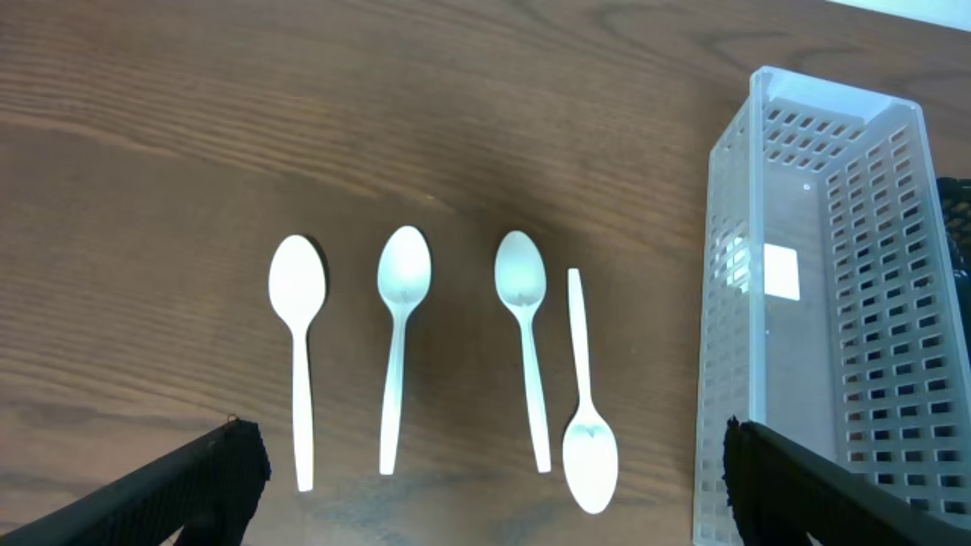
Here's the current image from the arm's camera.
Query: Nearest to the fingers out of the white plastic spoon @ (298, 282) and the white basket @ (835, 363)?
Result: the white plastic spoon
